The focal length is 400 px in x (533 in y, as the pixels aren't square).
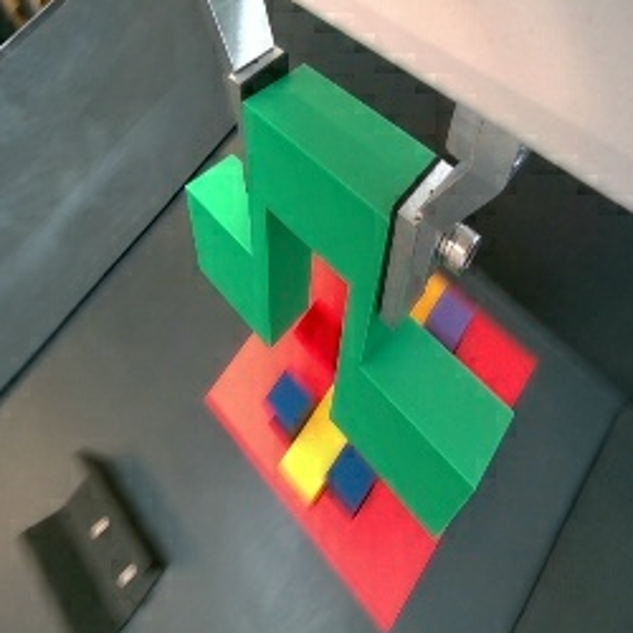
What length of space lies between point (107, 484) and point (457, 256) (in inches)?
16.06

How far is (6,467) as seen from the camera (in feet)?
1.462

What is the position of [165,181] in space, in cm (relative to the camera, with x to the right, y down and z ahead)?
(-20.5, -13.8, 53.0)

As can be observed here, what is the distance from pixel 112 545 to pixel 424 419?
0.393m

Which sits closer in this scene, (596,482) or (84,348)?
(596,482)

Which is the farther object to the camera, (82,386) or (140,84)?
(140,84)

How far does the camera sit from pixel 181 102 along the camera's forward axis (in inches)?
20.81

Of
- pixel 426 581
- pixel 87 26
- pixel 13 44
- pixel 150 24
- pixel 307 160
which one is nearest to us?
pixel 307 160

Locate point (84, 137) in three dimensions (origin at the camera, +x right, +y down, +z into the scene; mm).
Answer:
(-288, -167, 480)

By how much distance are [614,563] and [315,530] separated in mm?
256

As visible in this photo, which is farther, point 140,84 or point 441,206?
point 140,84

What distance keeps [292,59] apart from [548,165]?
33.0 centimetres

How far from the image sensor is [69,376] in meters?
0.473

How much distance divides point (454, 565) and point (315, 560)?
13.5 centimetres

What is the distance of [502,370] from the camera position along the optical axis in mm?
382

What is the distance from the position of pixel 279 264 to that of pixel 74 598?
36.9cm

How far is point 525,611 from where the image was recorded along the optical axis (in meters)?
0.363

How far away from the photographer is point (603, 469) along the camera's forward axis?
387 mm

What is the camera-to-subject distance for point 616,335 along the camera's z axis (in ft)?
1.270

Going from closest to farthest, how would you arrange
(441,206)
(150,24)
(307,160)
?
1. (441,206)
2. (307,160)
3. (150,24)

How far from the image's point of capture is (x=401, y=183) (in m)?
0.119

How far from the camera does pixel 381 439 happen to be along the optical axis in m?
0.162

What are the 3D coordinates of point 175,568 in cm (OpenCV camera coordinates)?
(-14.5, 19.5, 40.1)
